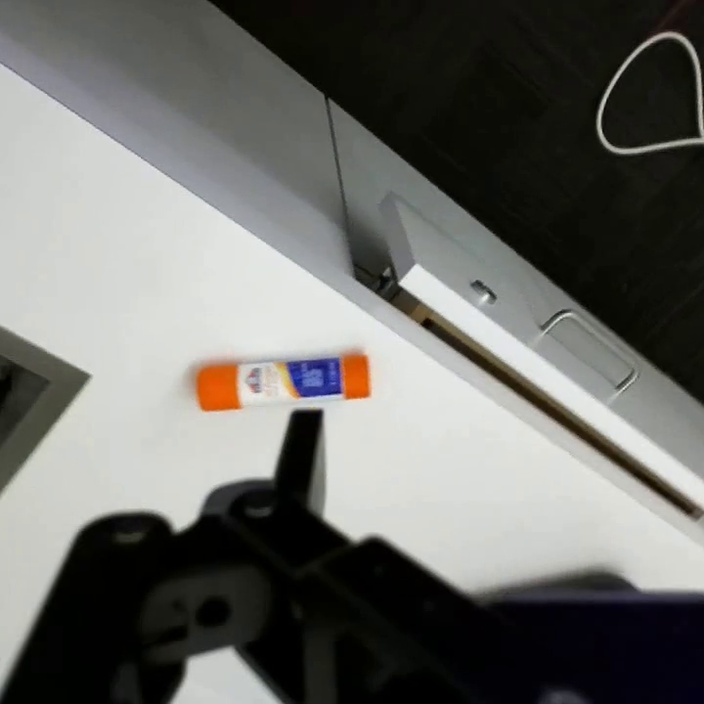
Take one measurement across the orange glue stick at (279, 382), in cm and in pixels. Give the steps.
Real size ≈ 10.7 cm
Endpoints: (198, 389), (368, 376)
Size in the image = sqrt((368 - 198)^2 + (389 - 376)^2) = 170 px
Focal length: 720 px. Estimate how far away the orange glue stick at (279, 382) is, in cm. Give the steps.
Depth = focal length * real size / size in the image = 720 * 10.7 / 170 = 45.3 cm
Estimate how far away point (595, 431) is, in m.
0.579
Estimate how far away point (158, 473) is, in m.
0.504
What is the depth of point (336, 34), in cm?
121.8
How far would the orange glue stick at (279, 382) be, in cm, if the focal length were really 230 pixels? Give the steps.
Depth = focal length * real size / size in the image = 230 * 10.7 / 170 = 14.5 cm
